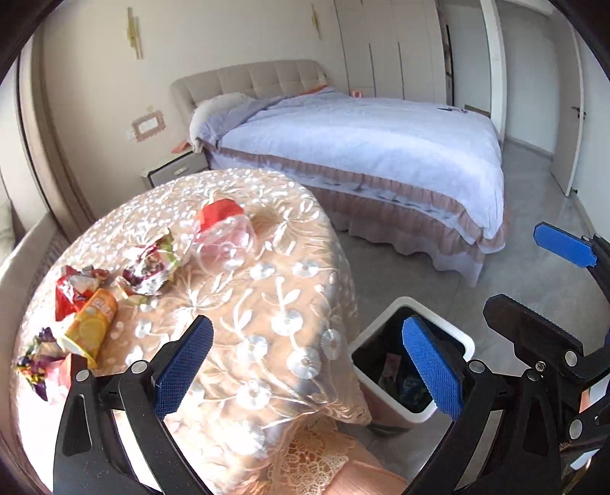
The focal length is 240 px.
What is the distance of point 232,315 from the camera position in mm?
190

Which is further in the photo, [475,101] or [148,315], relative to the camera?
[475,101]

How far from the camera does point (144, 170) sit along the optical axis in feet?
4.50

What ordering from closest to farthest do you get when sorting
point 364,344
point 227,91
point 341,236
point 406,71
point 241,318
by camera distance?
point 241,318, point 364,344, point 341,236, point 227,91, point 406,71

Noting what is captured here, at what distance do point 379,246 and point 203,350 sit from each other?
99.5 cm

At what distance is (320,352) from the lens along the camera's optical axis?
0.510 feet

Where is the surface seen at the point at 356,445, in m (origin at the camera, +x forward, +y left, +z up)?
(0.194, -0.056, -0.212)

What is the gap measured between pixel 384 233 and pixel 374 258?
0.11 metres

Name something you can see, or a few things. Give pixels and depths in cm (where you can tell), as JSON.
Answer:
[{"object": "round table", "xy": [267, 305], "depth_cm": 19.2}, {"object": "orange can", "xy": [92, 324]}, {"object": "red wrapper", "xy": [73, 286]}]

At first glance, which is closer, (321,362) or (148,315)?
(321,362)

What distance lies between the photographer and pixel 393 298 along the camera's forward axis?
0.80m

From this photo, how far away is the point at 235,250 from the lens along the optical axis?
0.767 ft

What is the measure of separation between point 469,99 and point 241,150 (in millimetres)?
3754

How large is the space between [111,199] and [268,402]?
200.2 centimetres

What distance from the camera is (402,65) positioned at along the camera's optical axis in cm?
211.3

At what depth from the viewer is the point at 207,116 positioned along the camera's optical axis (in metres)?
1.33

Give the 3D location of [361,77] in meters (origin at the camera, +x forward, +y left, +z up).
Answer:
(2.597, -0.787, 2.555)

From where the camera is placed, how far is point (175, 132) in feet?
5.05
